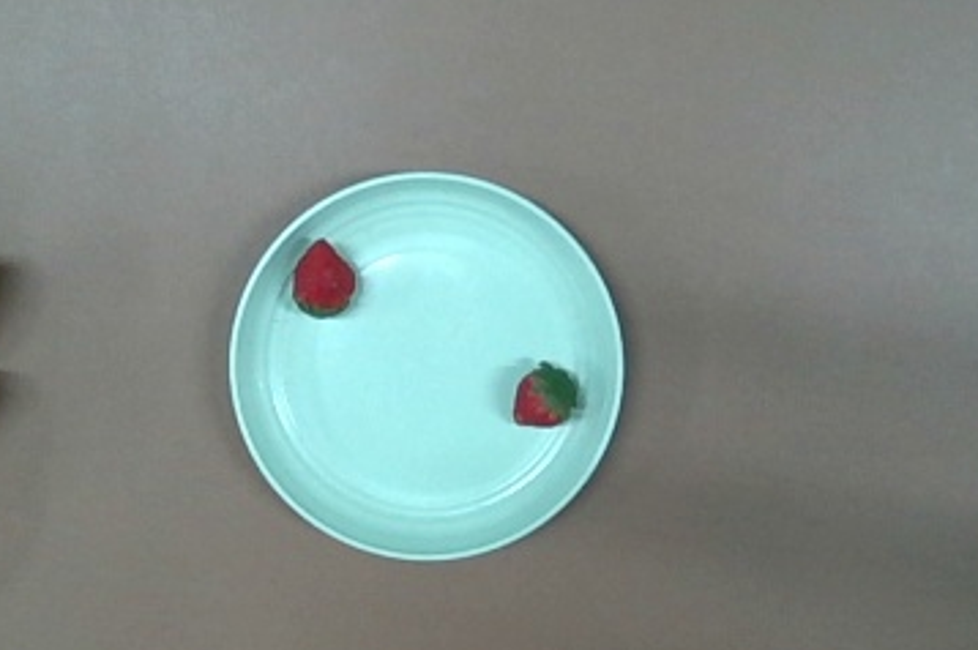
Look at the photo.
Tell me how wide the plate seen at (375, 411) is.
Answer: 19.8 centimeters
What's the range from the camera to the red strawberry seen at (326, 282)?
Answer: 52.2 centimeters
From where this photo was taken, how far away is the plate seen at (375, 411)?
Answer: 55.6 centimeters
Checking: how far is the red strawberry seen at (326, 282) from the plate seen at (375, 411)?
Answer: 7.5 centimeters
